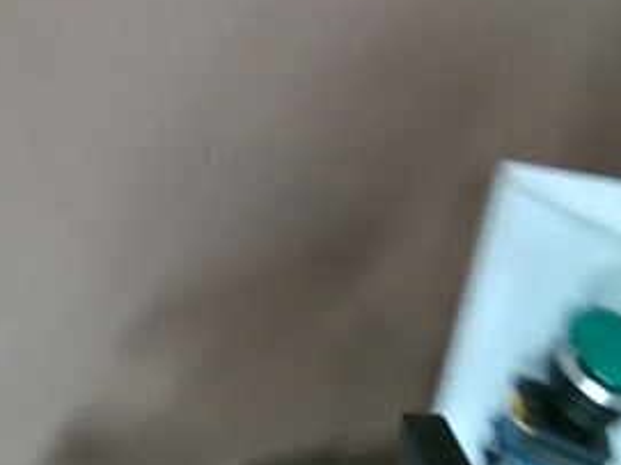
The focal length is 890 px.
(1) What distance is point (404, 269) from the camera at? Roughly is fine.
Solution: approximately 42 cm
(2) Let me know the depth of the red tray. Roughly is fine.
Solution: not in frame
(3) Along the viewing direction, how far away is point (557, 69)? Roughly is fine.
Solution: approximately 38 cm
(4) Can the camera see the button right now? Answer yes or no.
Solution: yes
